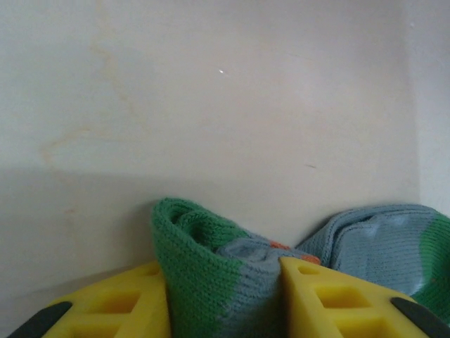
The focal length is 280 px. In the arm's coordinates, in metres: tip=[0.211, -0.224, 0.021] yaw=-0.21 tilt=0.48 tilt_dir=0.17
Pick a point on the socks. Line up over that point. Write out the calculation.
Socks: pixel (186, 236)
Where the gripper would land: (230, 271)
Gap right in the image ≈ -0.017 m
Gap up in the image ≈ 0.024 m
Image right, in the arm's axes = (cos(yaw), sin(yaw)) = (cos(-0.21), sin(-0.21)) = (0.978, -0.208)
Image up, in the arm's axes = (-sin(yaw), cos(yaw)) = (0.208, 0.978)
Move = gap right · image right + gap up · image up = -0.017 · (0.978, -0.208) + 0.024 · (0.208, 0.978) = (-0.012, 0.027) m
New position = tip + move = (0.211, -0.224) + (-0.012, 0.027) = (0.199, -0.197) m
Length of the move = √((-0.012)² + 0.027²) = 0.030 m
Lined up already (within 0.02 m)? 0.030 ≥ 0.02, so no
